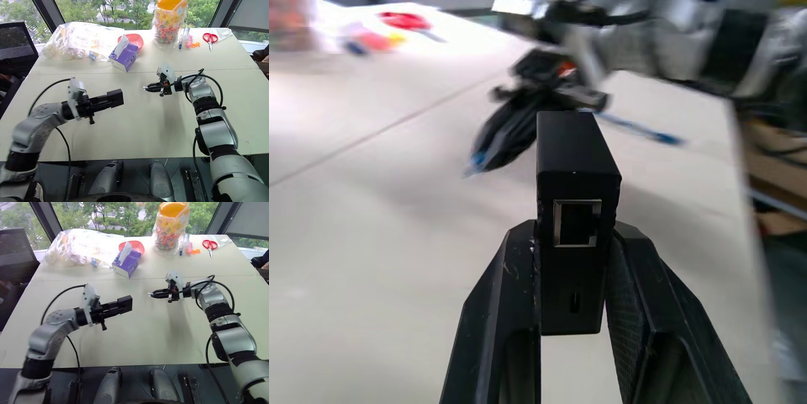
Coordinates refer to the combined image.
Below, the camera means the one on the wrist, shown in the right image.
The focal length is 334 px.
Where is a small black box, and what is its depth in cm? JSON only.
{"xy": [575, 202], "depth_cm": 8.1}
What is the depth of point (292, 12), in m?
0.379
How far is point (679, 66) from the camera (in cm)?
24.9
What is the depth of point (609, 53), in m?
0.254
